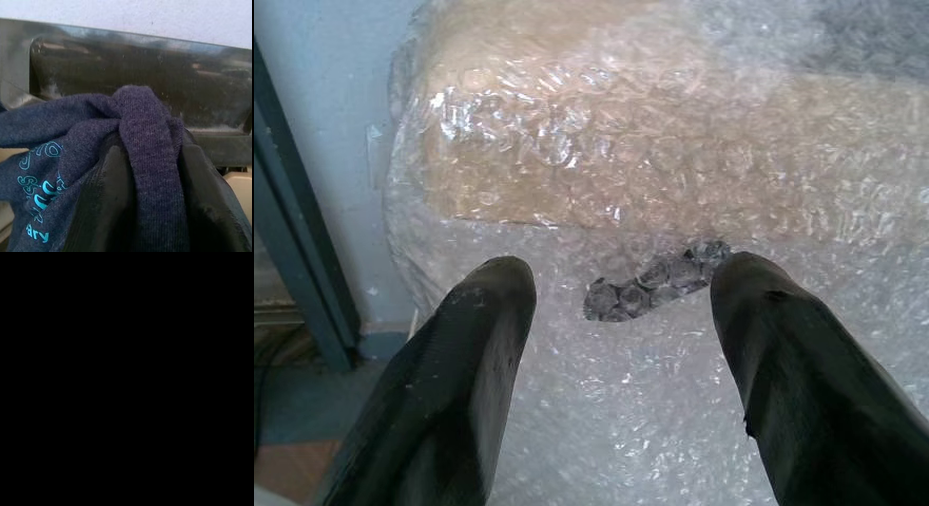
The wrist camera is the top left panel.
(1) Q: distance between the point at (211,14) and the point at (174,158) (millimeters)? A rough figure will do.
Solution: 402 millimetres
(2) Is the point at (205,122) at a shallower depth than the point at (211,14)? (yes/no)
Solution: yes
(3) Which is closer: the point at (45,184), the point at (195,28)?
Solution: the point at (45,184)
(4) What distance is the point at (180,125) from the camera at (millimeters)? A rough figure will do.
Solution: 79 millimetres
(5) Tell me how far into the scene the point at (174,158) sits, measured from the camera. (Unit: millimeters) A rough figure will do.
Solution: 64 millimetres
